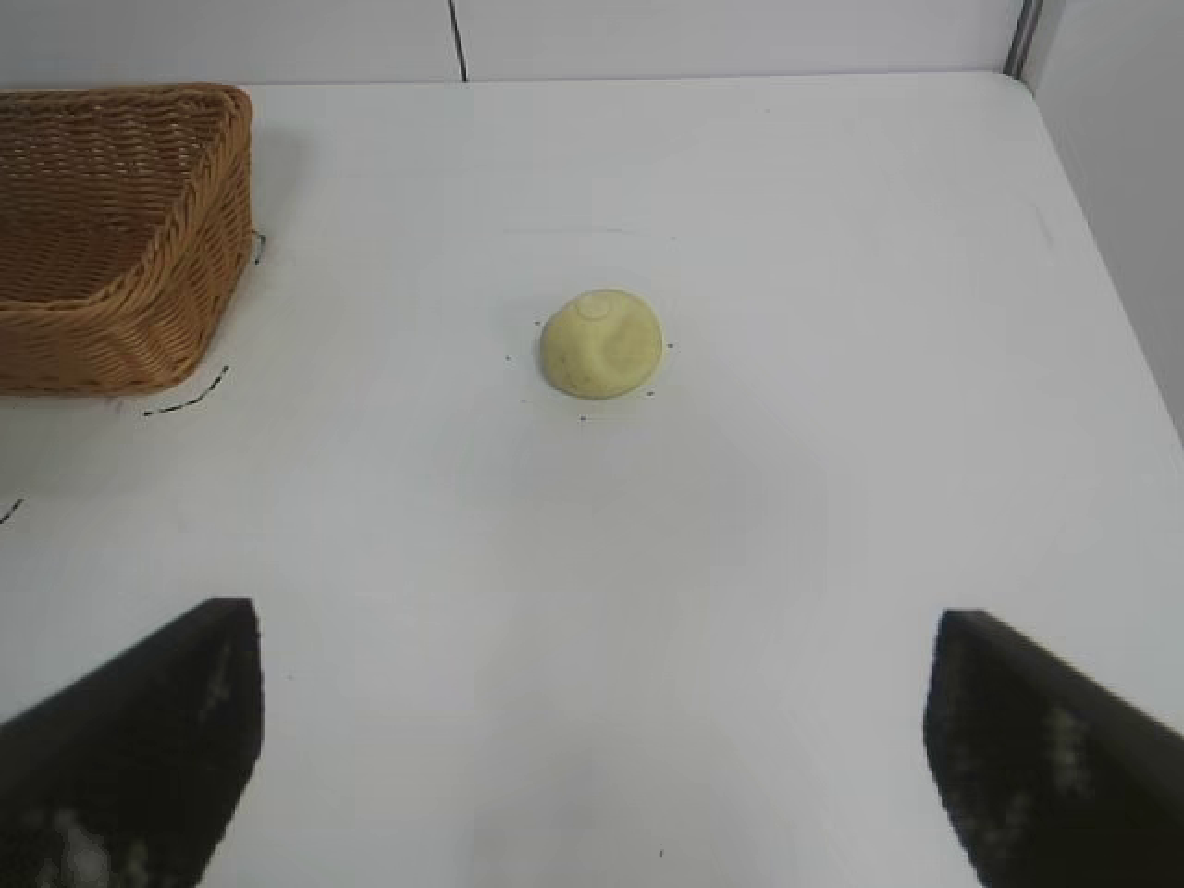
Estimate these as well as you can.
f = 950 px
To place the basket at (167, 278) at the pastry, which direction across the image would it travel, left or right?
right
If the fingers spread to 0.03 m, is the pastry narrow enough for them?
No.
